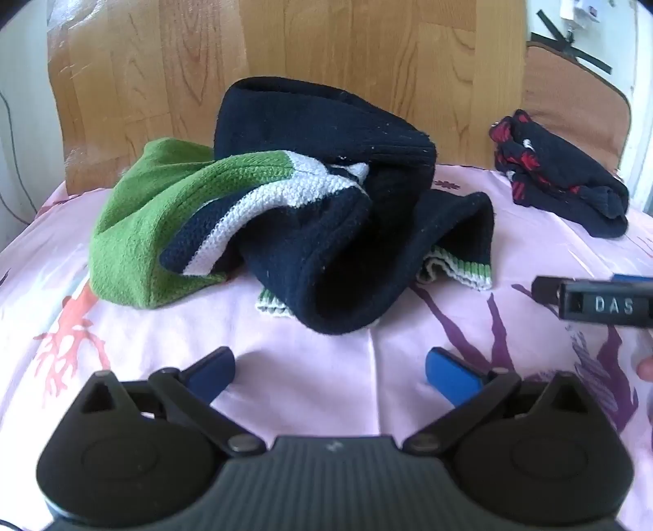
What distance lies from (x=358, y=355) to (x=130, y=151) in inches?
19.36

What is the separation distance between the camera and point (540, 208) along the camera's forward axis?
31.3 centimetres

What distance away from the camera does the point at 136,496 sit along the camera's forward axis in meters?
0.036

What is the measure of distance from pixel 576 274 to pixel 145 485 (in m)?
0.320

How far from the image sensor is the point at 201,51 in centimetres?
31.2

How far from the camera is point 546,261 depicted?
0.764 feet

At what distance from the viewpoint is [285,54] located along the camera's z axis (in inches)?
13.08

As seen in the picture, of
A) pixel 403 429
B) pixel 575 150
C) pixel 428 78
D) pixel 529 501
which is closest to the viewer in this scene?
pixel 529 501

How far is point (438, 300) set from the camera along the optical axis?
198 millimetres

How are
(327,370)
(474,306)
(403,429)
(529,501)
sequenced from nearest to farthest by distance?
(529,501), (403,429), (327,370), (474,306)

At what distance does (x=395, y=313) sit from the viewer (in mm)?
189

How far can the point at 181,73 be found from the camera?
1.079 feet

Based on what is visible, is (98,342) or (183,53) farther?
(183,53)

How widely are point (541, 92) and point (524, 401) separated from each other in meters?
0.530

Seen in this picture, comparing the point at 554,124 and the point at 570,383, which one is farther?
the point at 554,124

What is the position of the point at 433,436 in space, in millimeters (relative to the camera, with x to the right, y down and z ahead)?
(23, 36, 60)

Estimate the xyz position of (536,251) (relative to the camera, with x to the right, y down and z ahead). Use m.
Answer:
(0.193, -0.027, 0.243)

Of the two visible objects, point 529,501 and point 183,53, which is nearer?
point 529,501

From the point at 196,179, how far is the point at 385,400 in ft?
0.534

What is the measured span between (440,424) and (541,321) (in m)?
0.168

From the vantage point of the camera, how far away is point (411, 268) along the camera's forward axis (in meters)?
0.169

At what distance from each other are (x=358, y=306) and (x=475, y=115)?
0.409m

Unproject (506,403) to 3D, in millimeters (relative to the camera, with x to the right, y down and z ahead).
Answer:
(52, 37, 75)
